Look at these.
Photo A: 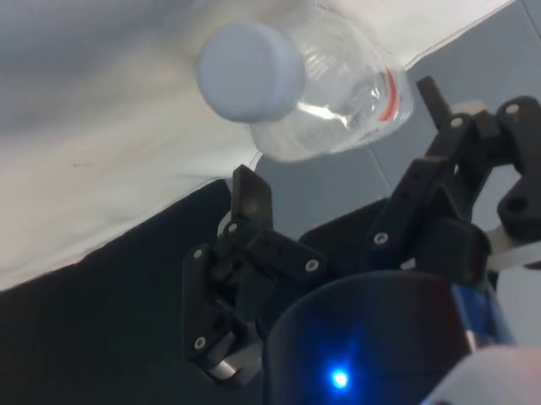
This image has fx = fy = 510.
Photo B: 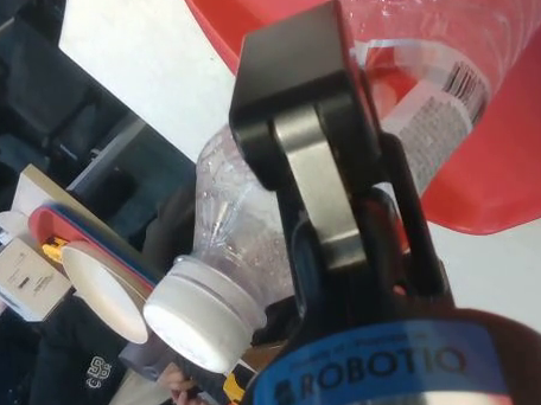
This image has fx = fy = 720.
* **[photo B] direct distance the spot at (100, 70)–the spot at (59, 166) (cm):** 150
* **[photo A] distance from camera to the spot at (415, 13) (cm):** 35
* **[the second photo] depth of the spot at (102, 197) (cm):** 283
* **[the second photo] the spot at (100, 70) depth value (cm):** 62
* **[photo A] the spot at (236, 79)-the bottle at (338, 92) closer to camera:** spot at (236, 79)
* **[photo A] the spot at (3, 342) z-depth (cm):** 83
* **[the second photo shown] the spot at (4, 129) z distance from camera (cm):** 287
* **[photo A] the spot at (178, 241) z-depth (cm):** 91
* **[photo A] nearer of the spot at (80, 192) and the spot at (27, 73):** spot at (27, 73)
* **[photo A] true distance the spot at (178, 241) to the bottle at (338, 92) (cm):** 74
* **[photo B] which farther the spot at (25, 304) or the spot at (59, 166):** spot at (59, 166)
